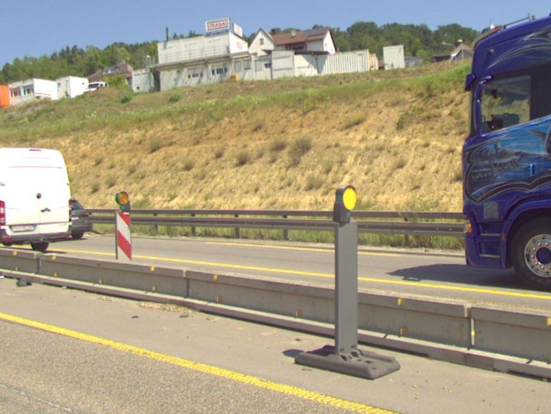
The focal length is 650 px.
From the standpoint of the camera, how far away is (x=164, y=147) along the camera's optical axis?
117ft

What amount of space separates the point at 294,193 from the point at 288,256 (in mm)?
9858

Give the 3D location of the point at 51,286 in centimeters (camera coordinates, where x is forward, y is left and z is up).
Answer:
(1062, 364, -124)

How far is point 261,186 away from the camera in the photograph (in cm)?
2647

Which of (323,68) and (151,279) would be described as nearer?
(151,279)

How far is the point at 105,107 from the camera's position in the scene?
66.1 meters

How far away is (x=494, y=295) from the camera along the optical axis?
899 centimetres

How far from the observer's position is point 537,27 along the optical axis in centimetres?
933

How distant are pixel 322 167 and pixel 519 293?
16776mm

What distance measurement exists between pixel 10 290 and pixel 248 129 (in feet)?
76.0

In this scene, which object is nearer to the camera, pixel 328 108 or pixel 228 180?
pixel 228 180

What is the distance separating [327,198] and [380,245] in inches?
292

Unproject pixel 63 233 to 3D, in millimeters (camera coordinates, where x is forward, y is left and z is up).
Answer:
(15592, 5072, -603)

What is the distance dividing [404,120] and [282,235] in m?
9.24

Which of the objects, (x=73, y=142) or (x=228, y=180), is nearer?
(x=228, y=180)

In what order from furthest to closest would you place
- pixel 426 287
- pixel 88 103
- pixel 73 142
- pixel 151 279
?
1. pixel 88 103
2. pixel 73 142
3. pixel 426 287
4. pixel 151 279

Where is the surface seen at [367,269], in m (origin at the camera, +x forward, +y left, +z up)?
(12.28, -1.70, -1.13)

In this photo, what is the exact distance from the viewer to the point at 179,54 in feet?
246

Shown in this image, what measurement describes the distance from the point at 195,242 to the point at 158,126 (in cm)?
2069

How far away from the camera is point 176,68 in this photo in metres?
75.0

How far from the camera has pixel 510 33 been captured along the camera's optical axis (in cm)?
983

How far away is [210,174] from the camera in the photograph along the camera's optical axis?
29.8 meters

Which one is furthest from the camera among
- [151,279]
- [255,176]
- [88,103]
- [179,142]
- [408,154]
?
[88,103]
